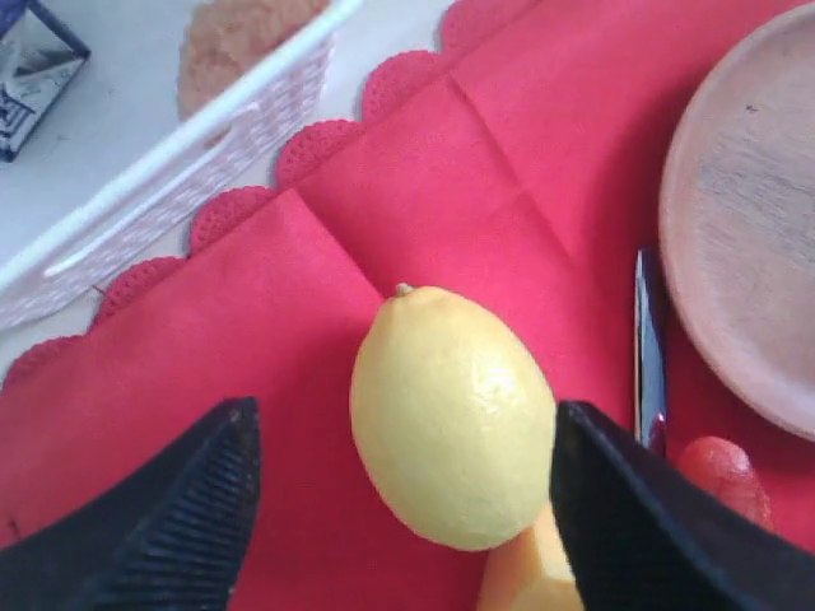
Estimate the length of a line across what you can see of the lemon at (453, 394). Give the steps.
Real span ≈ 6.4 cm
Endpoints: (439, 542), (463, 298)
Span in pixels = sqrt((463 - 439)^2 + (542 - 298)^2) = 245 px
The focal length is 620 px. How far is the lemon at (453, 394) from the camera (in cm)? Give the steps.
Distance from the camera = focal length * real span / span in pixels = 620 * 6.4 / 245 = 16.2 cm
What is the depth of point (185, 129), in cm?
11.8
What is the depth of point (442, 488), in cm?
15.5
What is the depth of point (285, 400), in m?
0.199
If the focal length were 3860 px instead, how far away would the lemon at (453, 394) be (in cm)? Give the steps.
Distance from the camera = focal length * real span / span in pixels = 3860 * 6.4 / 245 = 100.8 cm
